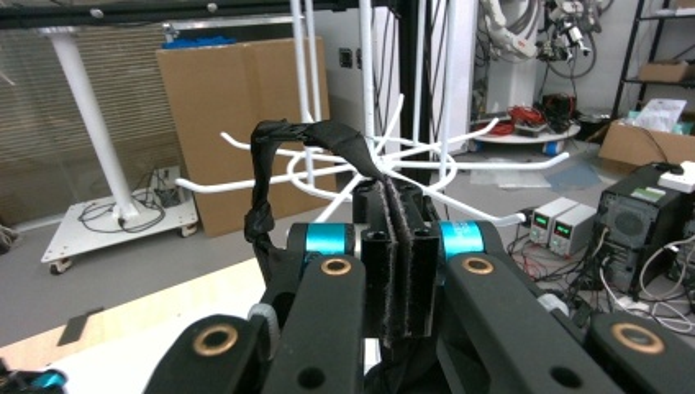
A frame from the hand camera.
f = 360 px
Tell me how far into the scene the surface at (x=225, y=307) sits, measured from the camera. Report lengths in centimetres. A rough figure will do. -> Approximately 42 centimetres
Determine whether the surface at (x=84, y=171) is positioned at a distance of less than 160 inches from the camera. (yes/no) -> Yes
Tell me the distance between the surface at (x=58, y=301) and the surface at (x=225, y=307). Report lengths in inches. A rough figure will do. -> Approximately 61 inches
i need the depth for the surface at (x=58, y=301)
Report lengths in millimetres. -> Approximately 1494 millimetres
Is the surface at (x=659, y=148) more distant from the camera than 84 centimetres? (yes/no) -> Yes
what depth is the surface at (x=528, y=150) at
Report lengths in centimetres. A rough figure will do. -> Approximately 272 centimetres
